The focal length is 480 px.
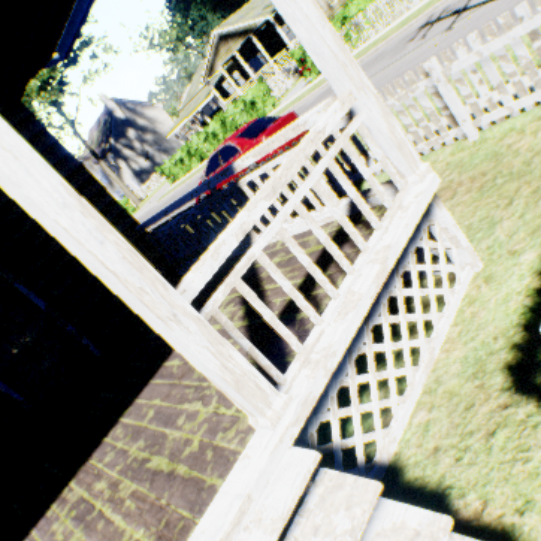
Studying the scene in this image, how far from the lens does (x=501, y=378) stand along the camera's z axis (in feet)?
11.2

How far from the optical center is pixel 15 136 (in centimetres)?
233

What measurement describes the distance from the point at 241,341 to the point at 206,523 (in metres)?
1.05

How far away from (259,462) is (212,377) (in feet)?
1.84

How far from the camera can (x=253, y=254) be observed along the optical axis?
3.10 meters

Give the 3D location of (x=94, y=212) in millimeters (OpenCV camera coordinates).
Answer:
(-910, -292, 2484)

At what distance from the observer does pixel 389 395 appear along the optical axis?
4.07 meters

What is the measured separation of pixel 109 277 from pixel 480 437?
2.59 meters

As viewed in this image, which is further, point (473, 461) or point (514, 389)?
point (514, 389)

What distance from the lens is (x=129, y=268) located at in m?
2.54

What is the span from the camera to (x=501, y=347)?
3.65 metres

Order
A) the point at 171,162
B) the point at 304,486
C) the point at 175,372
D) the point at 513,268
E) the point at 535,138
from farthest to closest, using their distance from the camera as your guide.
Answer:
1. the point at 171,162
2. the point at 535,138
3. the point at 175,372
4. the point at 513,268
5. the point at 304,486

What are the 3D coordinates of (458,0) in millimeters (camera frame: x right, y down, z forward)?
(6007, -8623, 15824)

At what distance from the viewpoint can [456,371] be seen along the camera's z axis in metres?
3.77

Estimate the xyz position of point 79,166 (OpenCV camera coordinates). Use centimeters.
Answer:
(-298, -160, 753)

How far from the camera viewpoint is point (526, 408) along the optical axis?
3111mm

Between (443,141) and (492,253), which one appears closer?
(492,253)

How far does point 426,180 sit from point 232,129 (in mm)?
29534

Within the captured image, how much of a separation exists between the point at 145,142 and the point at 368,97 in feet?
210

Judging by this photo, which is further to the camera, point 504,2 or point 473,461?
point 504,2

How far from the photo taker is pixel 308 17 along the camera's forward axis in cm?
369

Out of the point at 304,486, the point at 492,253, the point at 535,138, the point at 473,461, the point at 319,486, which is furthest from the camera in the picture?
the point at 535,138

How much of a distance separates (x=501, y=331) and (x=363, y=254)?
125cm
